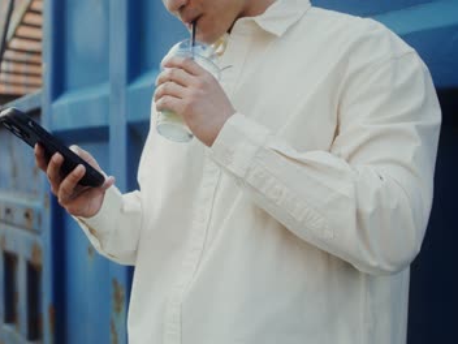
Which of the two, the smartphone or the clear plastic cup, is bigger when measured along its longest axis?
the smartphone

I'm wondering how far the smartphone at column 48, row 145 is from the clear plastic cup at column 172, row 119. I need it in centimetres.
around 17 centimetres

